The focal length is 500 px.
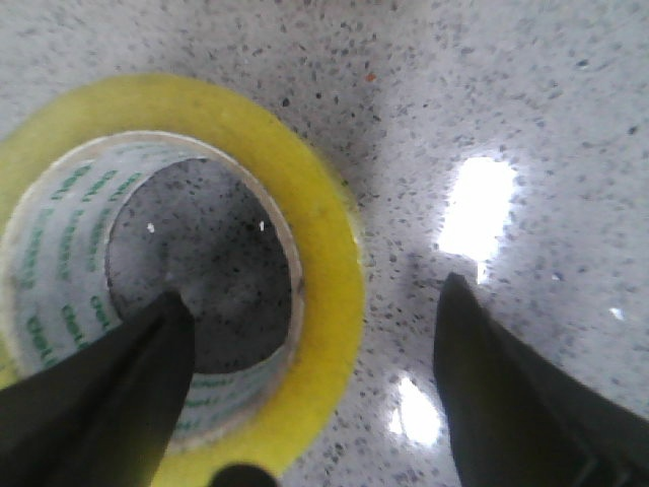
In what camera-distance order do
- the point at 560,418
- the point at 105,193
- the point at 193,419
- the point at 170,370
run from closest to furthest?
the point at 560,418 → the point at 170,370 → the point at 193,419 → the point at 105,193

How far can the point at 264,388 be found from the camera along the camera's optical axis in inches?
5.03

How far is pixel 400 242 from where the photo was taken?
16.7 centimetres

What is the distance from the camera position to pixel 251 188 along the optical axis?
12.5 cm

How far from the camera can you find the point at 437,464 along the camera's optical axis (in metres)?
0.17

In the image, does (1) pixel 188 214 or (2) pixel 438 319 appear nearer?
(2) pixel 438 319

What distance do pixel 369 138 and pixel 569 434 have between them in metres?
0.12

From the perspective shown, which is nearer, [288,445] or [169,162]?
[288,445]

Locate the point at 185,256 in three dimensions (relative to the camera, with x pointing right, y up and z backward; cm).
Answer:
(-5.0, -1.2, -17.7)

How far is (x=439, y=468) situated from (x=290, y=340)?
0.271 ft

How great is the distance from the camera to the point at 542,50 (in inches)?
6.30

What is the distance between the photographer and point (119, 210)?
0.18 metres

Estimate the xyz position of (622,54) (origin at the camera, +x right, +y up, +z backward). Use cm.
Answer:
(9.3, 5.2, -15.7)

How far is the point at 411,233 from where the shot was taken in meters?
0.17

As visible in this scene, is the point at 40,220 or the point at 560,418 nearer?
the point at 560,418

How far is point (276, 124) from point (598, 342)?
0.404 ft

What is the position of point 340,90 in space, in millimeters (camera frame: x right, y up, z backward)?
(5, 44, -168)

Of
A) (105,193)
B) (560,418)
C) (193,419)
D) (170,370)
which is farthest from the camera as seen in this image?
(105,193)

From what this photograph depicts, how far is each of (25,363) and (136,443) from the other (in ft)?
0.21

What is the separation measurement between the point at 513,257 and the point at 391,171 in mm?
48

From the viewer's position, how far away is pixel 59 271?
154 mm

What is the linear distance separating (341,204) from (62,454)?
0.250ft

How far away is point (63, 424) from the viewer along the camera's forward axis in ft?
0.22
